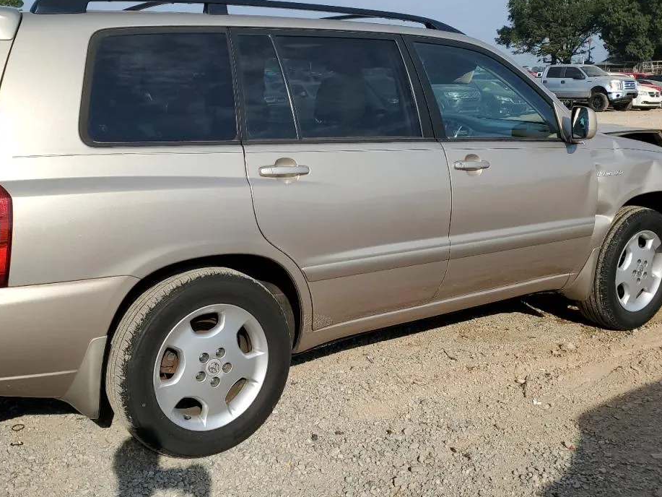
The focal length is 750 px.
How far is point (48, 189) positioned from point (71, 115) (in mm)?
328

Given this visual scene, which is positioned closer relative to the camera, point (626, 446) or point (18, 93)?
point (18, 93)

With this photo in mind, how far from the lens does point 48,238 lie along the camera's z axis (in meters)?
2.66

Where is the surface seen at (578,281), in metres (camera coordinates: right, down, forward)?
(1.48, 0.20, 4.63)

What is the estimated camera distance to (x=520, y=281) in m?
4.35

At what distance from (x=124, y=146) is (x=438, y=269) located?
1733mm

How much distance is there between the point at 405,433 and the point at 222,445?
84 cm

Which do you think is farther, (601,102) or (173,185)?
(601,102)

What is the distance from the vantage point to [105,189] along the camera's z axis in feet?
9.10

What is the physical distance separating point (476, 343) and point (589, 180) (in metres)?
1.15

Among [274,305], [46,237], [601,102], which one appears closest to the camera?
[46,237]

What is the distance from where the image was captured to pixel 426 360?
169 inches

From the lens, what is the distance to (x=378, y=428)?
11.5 ft

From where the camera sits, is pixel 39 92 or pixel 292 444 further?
pixel 292 444

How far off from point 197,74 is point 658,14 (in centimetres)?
8466

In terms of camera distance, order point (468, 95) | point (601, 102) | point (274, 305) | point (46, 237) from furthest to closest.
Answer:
point (601, 102) → point (468, 95) → point (274, 305) → point (46, 237)

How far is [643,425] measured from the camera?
358 centimetres

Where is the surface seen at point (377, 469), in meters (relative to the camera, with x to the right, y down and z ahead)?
(0.19, 0.92, 3.17)

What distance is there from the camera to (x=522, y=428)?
355 centimetres

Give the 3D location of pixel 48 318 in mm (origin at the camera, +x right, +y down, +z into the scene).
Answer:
(-1034, 256, 2713)

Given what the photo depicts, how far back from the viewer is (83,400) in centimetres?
296

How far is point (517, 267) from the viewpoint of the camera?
4240mm

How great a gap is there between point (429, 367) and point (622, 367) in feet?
3.48
